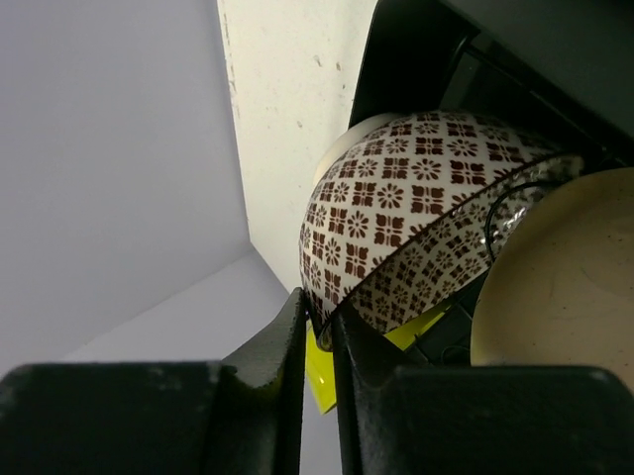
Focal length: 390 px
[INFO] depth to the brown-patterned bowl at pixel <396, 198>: 0.10 meters
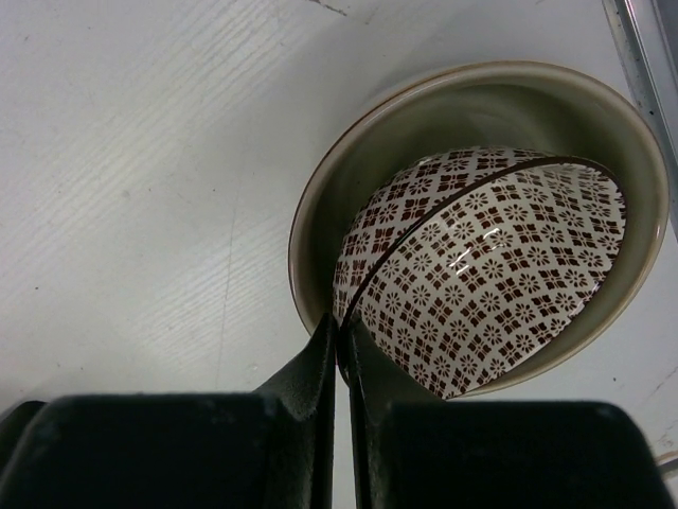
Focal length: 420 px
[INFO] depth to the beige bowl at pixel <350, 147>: 0.14 meters
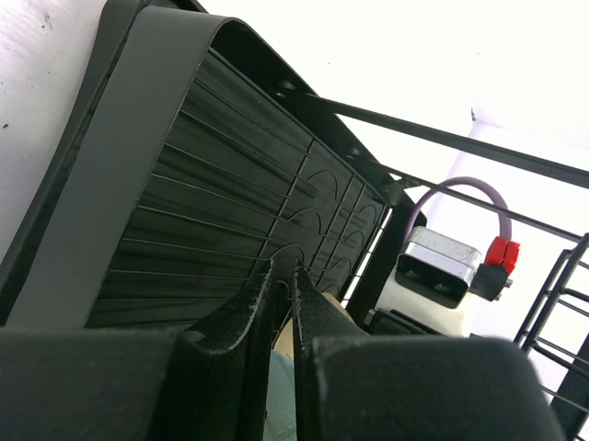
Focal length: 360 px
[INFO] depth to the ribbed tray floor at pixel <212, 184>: 0.23 meters
